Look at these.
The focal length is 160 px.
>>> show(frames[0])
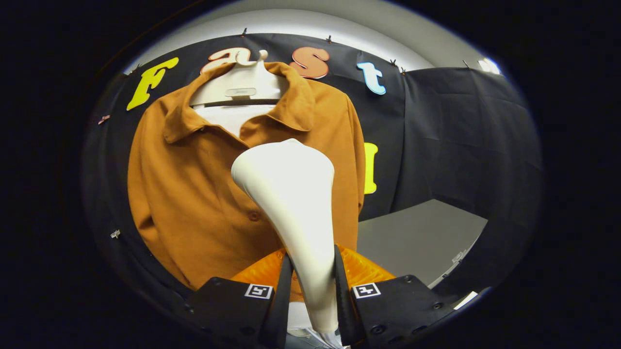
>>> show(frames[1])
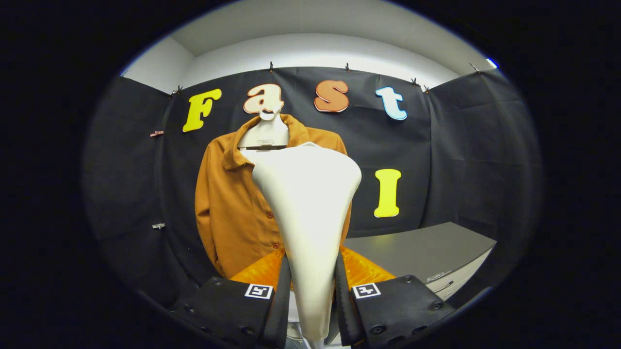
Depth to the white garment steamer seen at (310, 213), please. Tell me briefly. 0.109 m.
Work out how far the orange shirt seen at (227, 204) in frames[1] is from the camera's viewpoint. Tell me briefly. I'd say 0.349 m.
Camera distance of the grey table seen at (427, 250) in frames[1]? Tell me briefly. 0.344 m.
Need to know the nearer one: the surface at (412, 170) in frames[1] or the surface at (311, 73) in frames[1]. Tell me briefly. The surface at (311, 73) in frames[1] is nearer the lens.
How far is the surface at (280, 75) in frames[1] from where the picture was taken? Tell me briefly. 0.741 m.
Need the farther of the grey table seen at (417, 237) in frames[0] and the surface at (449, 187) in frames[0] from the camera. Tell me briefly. The surface at (449, 187) in frames[0] is further.
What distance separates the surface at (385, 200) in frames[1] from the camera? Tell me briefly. The camera is 0.867 m from the surface at (385, 200) in frames[1].
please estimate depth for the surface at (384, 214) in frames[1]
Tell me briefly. Roughly 0.875 m.
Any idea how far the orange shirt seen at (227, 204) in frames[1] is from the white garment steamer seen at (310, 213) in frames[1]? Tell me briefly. 0.320 m
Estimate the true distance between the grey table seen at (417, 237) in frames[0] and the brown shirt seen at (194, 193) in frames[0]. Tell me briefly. 0.495 m or so.
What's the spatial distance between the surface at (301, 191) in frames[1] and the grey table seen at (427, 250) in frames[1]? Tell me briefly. Just about 0.477 m.
